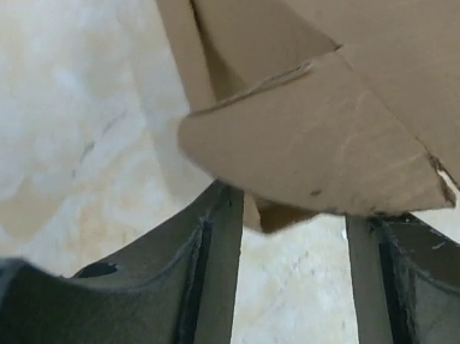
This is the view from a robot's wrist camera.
For alignment with the cardboard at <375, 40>, the direction of travel is right.
For the fingertips to be even with the cardboard, the arm must advance 3.7 cm.
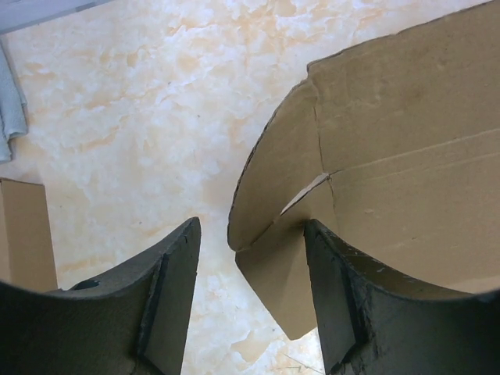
For alignment with the grey cloth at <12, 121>, the direction of travel is left.
For the fingertips to be even with the grey cloth, the arm must advance 21.7 cm.
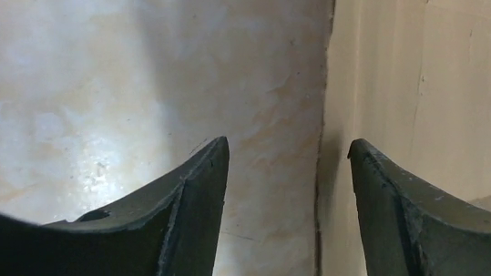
For alignment with the cardboard at <425, 58>, the direction of travel is right.
For the fingertips to be even with the cardboard at <425, 58>, the arm must advance 20.1 cm.
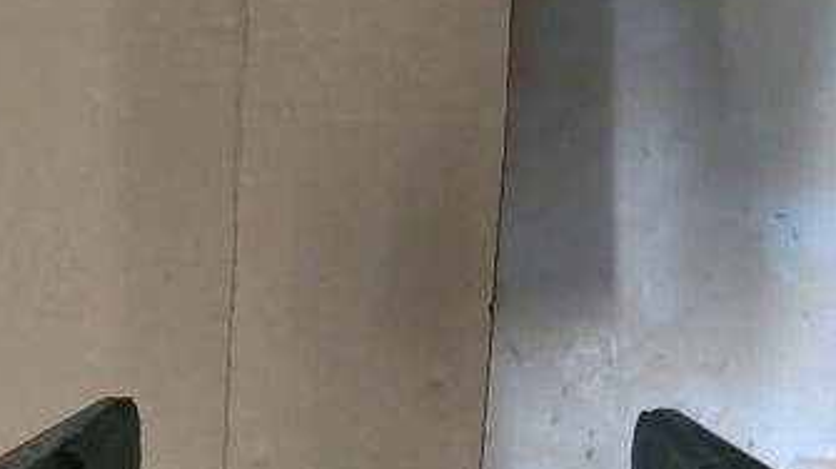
For alignment with the box at <53, 26>, the direction of travel is left.
For the fingertips to be even with the box at <53, 26>, the arm must advance 9.6 cm.
